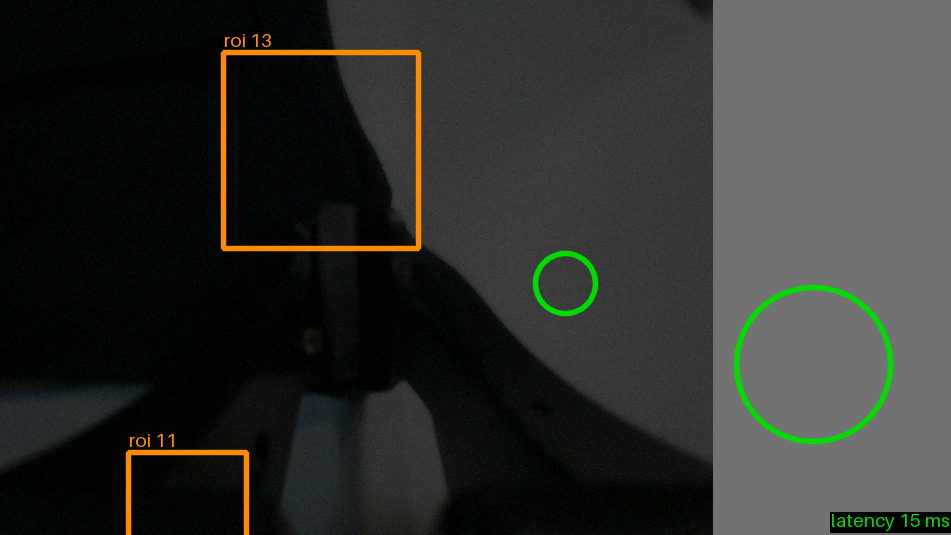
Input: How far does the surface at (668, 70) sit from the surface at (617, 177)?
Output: 5.9 centimeters
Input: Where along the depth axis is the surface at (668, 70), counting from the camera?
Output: 16.7 centimeters
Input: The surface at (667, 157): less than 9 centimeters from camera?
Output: no
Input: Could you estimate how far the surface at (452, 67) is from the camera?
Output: 15.2 centimeters
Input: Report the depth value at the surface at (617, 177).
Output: 15.4 centimeters
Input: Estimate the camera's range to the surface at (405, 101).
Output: 14.6 centimeters
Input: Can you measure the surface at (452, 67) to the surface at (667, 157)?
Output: 9.3 centimeters
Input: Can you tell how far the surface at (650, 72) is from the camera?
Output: 16.6 centimeters
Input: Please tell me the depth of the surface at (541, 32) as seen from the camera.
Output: 16.1 centimeters
